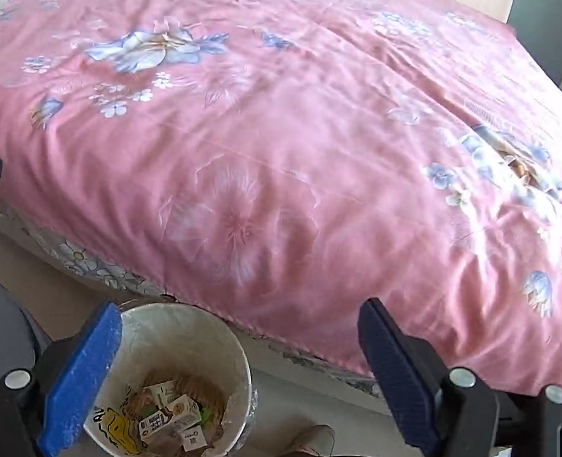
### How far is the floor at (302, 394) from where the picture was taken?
Its depth is about 0.750m.

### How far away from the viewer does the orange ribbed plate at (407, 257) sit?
This image doesn't seem to have an orange ribbed plate in it.

